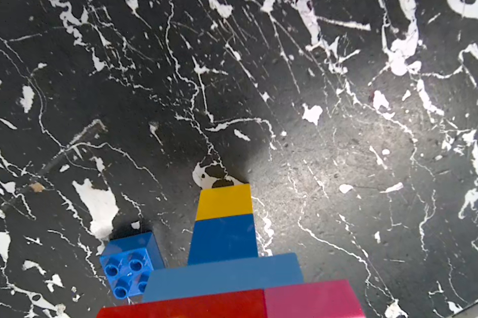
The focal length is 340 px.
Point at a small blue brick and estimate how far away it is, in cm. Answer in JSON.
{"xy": [130, 259], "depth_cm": 20.9}
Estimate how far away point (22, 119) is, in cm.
20.1
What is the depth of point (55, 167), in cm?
21.1
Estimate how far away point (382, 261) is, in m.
0.235
